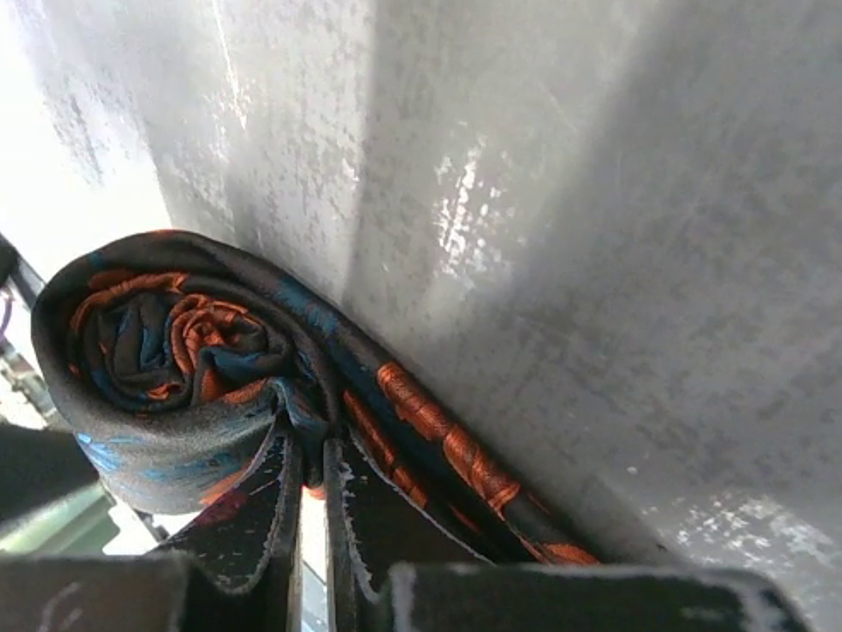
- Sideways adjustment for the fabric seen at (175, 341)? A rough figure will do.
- left 3 cm
